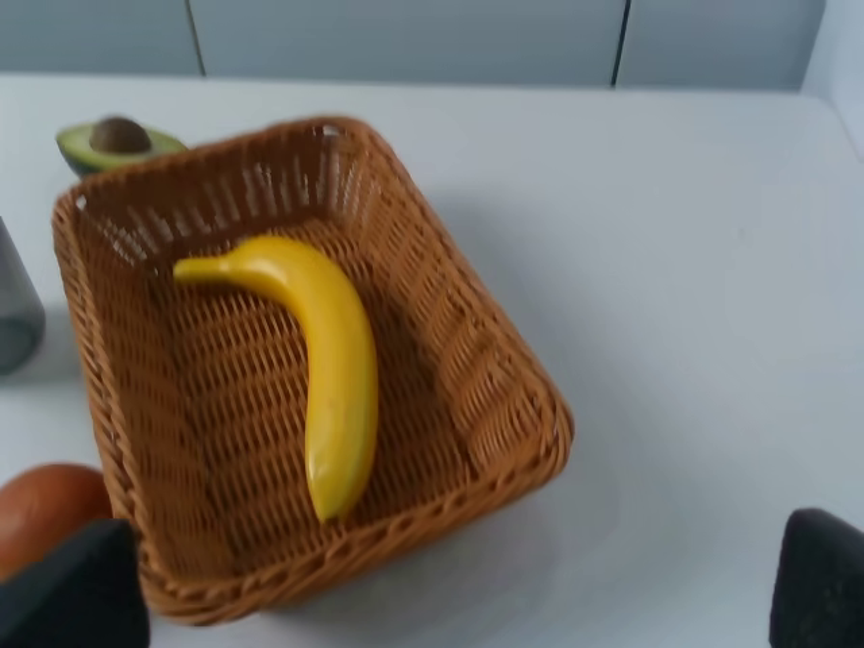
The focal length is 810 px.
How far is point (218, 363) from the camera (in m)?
0.466
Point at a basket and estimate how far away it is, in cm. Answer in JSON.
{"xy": [500, 366], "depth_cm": 40.7}
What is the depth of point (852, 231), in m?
0.573
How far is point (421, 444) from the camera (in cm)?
42.9
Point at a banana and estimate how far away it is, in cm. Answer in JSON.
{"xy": [326, 362], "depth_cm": 41.6}
